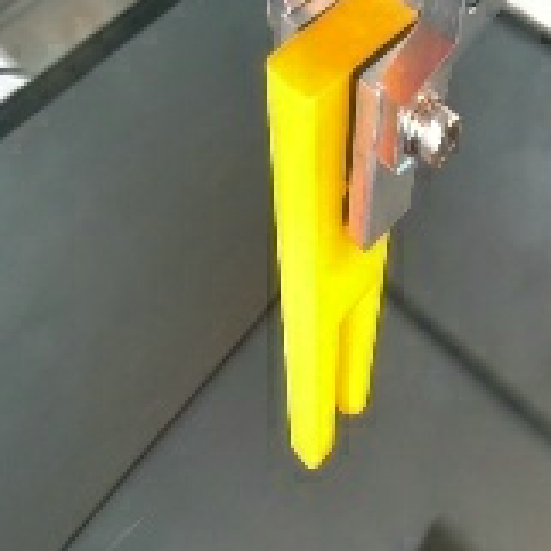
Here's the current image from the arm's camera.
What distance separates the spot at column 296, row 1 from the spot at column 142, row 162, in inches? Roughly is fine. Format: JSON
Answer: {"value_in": 13}
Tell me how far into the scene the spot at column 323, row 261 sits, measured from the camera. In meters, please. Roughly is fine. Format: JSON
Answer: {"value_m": 0.15}
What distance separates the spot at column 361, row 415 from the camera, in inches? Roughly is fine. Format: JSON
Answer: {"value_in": 18}
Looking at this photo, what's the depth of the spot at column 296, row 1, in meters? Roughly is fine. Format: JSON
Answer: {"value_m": 0.13}
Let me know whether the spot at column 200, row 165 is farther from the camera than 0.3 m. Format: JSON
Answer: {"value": true}
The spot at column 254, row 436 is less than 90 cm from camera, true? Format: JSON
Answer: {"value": true}
